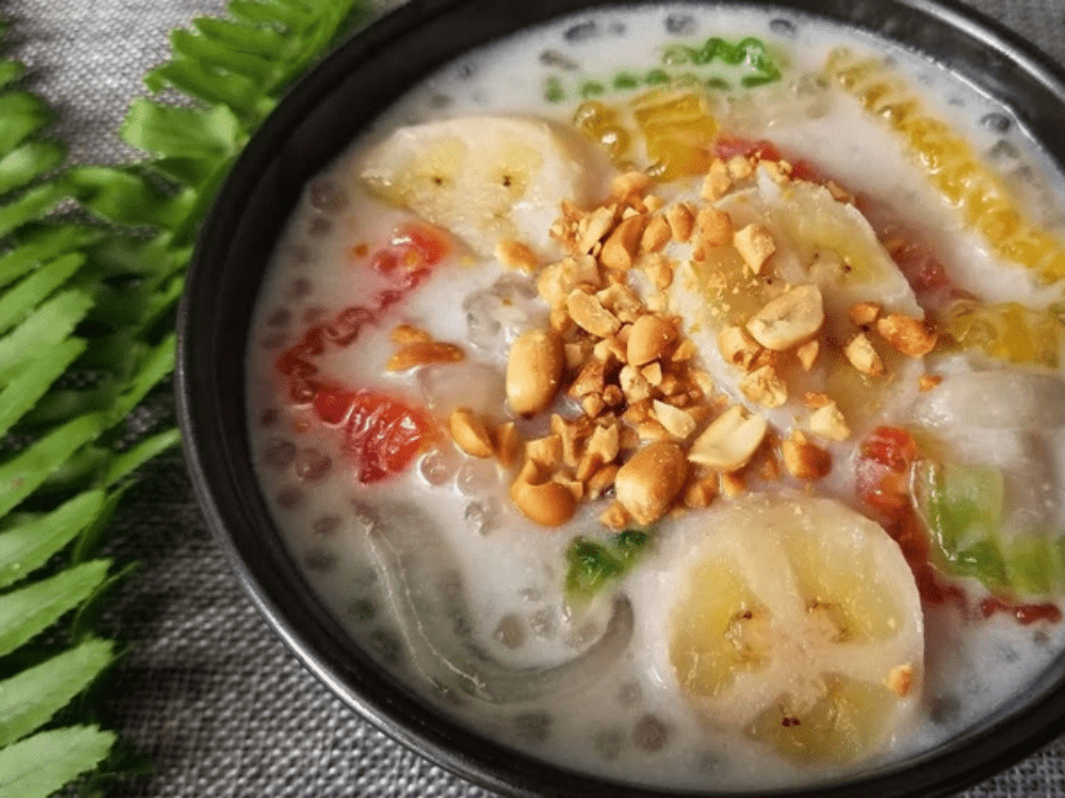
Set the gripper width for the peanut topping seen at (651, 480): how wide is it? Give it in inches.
Around 0.3 inches across.
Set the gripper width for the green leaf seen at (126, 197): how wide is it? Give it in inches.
Around 0.3 inches across.
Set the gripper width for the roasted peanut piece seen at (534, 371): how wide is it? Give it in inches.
Around 0.3 inches across.
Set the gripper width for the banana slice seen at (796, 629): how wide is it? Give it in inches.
Around 1.4 inches across.
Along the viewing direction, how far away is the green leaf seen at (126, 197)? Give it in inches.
About 11.1 inches.
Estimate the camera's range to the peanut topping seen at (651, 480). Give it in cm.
I'd estimate 22.7 centimetres.
